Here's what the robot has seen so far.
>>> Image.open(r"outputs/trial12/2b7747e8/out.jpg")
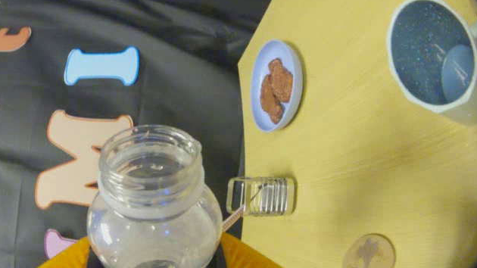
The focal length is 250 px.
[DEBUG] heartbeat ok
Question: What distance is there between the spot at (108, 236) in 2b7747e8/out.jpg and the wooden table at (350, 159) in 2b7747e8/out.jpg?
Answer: approx. 29.4cm

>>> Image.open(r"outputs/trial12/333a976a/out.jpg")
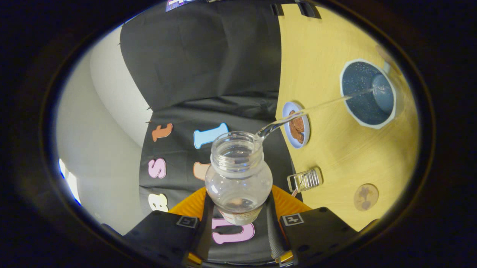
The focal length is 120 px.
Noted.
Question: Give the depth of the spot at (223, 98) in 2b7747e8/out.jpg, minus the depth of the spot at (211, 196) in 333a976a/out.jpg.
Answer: 76.1cm

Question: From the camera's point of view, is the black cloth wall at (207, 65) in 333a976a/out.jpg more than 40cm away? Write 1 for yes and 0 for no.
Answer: 1

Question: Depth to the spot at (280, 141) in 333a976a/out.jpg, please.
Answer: approx. 79.5cm

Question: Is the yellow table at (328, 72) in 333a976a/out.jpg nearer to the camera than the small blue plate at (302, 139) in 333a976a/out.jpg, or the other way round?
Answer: the yellow table

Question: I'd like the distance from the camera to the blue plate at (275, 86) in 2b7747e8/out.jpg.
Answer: approx. 50.7cm

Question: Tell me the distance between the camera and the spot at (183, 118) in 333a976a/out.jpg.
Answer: approx. 115.2cm

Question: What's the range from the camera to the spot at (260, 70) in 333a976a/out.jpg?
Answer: approx. 90.3cm

